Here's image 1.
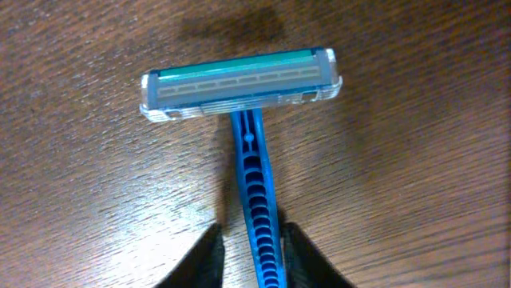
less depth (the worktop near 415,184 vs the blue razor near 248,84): The blue razor.
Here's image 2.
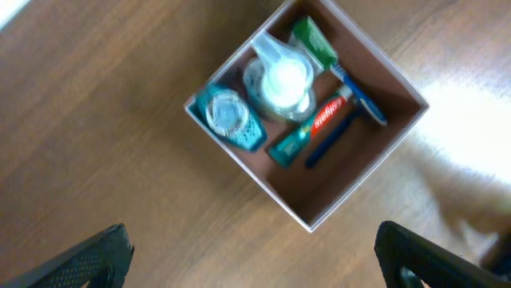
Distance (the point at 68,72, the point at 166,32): 15 centimetres.
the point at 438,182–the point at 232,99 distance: 35 centimetres.
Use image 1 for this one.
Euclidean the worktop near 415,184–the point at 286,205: 5 centimetres.
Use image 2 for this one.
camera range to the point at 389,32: 37 centimetres.
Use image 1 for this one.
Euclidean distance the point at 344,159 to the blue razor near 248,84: 5 centimetres.
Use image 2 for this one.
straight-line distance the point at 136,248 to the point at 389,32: 48 centimetres.
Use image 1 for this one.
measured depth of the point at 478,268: 11 centimetres.
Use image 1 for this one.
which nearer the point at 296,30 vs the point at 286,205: The point at 296,30.
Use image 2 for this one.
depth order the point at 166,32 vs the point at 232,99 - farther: The point at 166,32.
